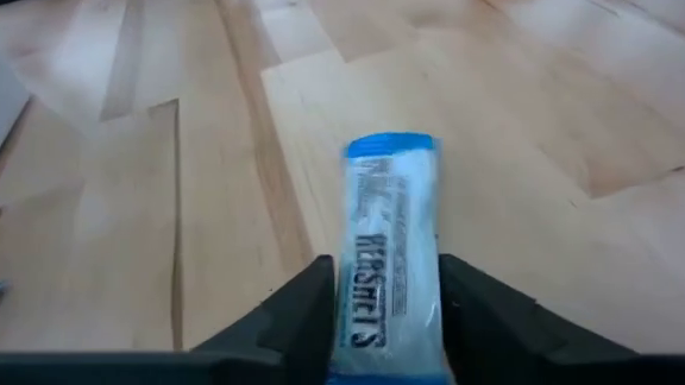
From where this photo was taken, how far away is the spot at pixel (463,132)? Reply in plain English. Close to 13.5 centimetres.
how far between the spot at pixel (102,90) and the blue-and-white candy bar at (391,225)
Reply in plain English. I get 18.4 centimetres.
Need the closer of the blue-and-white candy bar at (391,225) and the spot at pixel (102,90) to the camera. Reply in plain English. The blue-and-white candy bar at (391,225).
